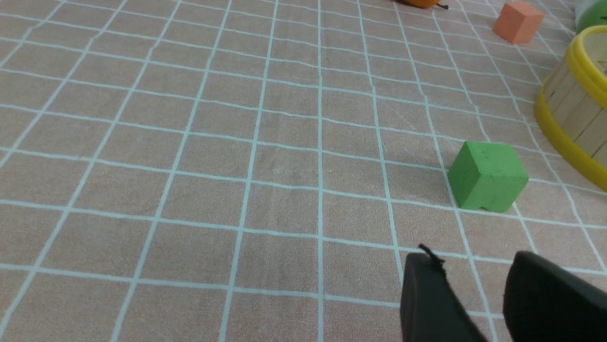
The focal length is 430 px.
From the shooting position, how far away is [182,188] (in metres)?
0.27

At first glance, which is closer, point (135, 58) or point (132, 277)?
point (132, 277)

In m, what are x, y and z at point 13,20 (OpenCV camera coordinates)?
(-0.258, -0.138, 0.377)

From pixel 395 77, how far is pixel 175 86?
8.04 inches

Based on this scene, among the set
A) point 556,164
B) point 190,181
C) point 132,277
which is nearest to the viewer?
point 132,277

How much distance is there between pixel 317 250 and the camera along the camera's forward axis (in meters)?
0.26

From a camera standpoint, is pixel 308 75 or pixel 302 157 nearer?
pixel 302 157

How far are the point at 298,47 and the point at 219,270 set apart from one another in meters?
0.26

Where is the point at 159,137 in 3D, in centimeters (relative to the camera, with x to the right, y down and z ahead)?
(-10.4, -2.8, 30.5)

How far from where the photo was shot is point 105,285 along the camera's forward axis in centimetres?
22.1

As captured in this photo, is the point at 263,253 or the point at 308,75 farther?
the point at 308,75

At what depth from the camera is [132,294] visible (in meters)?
0.22

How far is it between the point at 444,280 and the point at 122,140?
0.26m

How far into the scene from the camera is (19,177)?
0.26 meters

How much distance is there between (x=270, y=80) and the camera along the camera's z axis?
0.38 metres

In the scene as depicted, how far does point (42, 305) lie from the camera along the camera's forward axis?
20.9 centimetres

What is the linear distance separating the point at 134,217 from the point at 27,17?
259 millimetres

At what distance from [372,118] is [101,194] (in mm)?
214

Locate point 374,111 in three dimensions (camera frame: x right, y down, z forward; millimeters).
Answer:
(59, -55, 367)

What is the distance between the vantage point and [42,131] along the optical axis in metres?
0.29

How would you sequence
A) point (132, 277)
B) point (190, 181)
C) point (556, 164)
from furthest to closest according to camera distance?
point (556, 164) → point (190, 181) → point (132, 277)

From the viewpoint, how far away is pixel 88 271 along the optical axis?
8.88 inches

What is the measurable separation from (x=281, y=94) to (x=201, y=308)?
0.660ft
